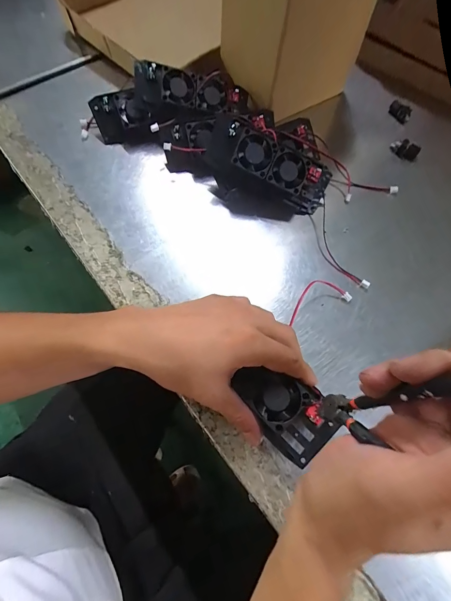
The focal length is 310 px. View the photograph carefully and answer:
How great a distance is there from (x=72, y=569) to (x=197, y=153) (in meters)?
0.448

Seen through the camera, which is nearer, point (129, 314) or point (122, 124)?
point (129, 314)

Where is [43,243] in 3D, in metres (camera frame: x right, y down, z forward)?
(-0.816, -0.255, 1.403)

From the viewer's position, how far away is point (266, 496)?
0.252 meters

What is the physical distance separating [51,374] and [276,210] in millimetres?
284

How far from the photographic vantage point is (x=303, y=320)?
0.312m

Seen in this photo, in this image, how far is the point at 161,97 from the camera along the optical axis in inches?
13.99

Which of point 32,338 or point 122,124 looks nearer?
point 32,338

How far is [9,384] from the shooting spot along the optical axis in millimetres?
251

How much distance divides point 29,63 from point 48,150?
0.457ft

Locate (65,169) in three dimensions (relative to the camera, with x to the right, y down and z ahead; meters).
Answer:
(-0.191, -0.156, 0.372)

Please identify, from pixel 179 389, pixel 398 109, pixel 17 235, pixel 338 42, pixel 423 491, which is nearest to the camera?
pixel 423 491

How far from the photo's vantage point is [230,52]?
17.05 inches

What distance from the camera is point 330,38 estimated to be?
13.98 inches

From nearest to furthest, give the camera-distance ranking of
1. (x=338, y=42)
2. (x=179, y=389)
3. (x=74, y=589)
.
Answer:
1. (x=179, y=389)
2. (x=74, y=589)
3. (x=338, y=42)

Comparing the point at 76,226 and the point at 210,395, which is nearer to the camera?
the point at 210,395

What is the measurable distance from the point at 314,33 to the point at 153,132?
0.680ft

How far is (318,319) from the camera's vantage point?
315mm

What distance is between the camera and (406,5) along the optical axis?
41.7cm

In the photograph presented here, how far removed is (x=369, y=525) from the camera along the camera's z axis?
0.402 feet

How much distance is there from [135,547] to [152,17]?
0.850 metres

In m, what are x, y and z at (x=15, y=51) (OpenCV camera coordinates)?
(-0.279, -0.332, 0.416)

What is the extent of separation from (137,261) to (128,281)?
0.025m
